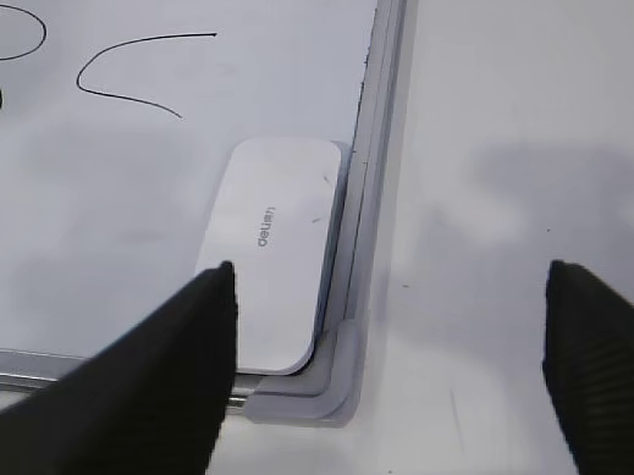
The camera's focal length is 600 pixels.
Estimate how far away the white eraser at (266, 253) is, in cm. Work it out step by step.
Physical size: about 6.2 cm
Opposite edges: (203, 244), (329, 262)
Size in the image = sqrt((329 - 203)^2 + (262 - 244)^2) = 127 px
Distance from the camera = focal length * physical size / size in the image = 600 * 6.2 / 127 = 29.3 cm
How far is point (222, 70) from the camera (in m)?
0.413
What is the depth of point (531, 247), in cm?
34.2
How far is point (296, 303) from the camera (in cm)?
28.0
